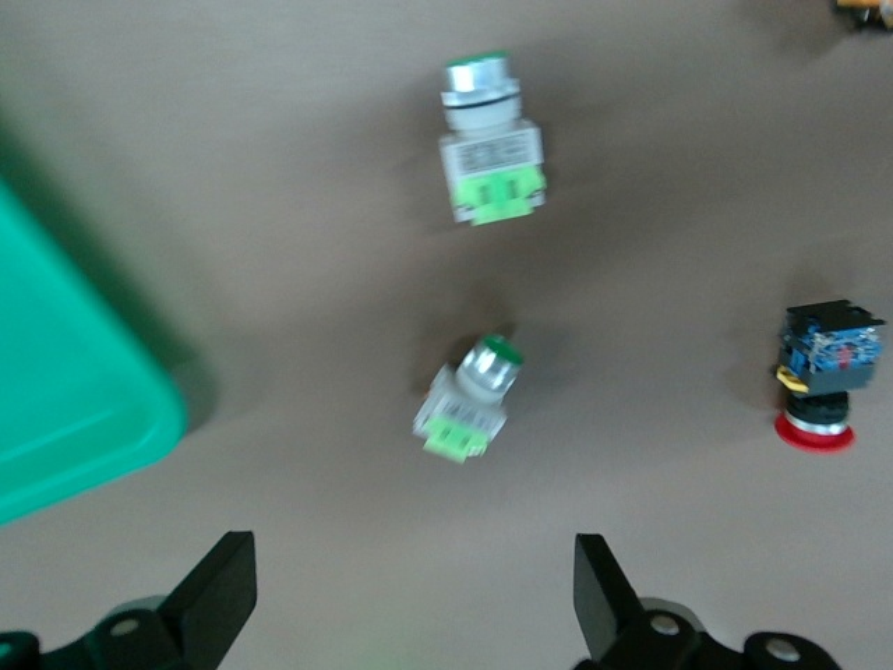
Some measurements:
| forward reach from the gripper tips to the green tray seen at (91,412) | 130 mm |
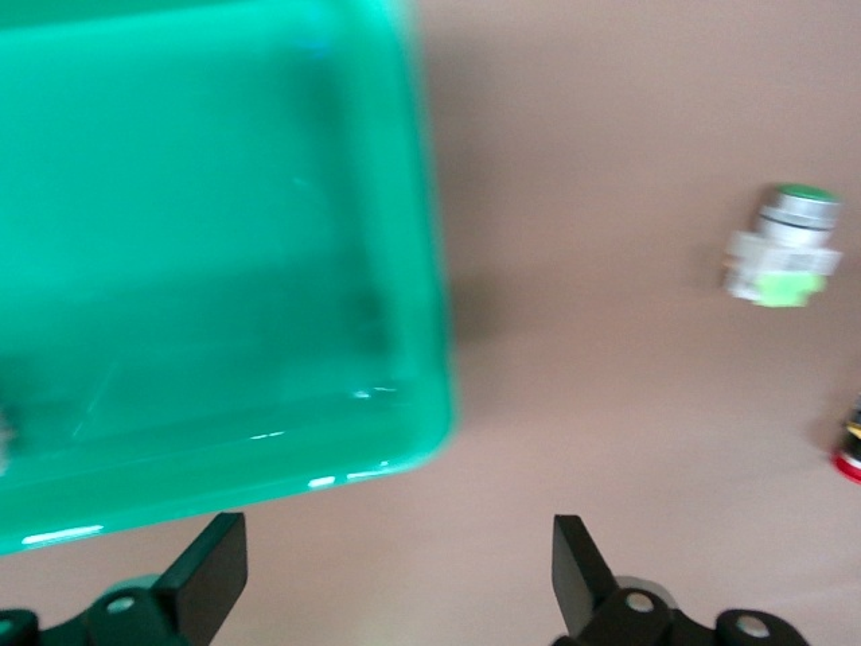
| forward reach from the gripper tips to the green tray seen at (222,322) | 108 mm |
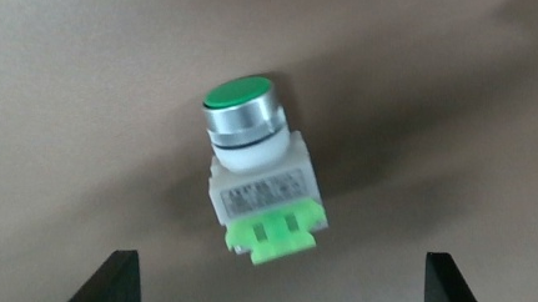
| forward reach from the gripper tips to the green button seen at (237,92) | 13 mm |
